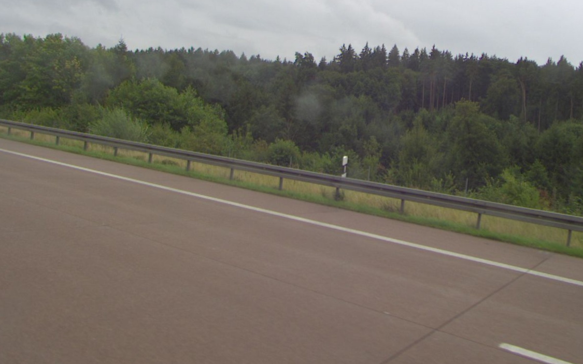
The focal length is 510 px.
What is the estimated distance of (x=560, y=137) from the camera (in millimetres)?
74133

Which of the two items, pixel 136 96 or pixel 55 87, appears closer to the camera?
pixel 136 96

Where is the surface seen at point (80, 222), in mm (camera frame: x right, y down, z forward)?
(-2904, 532, 7527)

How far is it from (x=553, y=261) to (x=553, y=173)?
242 ft

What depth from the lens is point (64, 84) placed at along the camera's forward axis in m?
74.7

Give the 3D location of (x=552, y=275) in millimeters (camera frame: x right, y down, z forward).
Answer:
(4081, 1419, 7719)

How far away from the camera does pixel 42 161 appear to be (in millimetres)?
15664

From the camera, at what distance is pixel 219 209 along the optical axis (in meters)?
10.6

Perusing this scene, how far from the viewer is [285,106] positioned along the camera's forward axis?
6484cm

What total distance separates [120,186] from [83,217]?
441 cm

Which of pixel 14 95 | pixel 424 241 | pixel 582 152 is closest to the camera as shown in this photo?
pixel 424 241

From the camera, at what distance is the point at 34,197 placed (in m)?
9.31

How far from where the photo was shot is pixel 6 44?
8384cm

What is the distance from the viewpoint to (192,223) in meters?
8.54

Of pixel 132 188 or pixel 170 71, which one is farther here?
pixel 170 71

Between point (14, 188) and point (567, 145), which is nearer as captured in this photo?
point (14, 188)

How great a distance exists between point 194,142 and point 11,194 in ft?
93.1

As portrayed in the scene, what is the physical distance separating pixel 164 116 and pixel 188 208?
39.5 metres

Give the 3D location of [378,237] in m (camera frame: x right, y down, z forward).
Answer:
(1.60, 0.98, 9.33)

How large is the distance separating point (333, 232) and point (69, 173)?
7715 millimetres

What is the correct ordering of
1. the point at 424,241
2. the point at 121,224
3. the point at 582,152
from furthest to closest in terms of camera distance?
the point at 582,152 > the point at 424,241 > the point at 121,224

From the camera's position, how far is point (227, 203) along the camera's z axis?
11545 mm

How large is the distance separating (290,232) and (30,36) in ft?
280
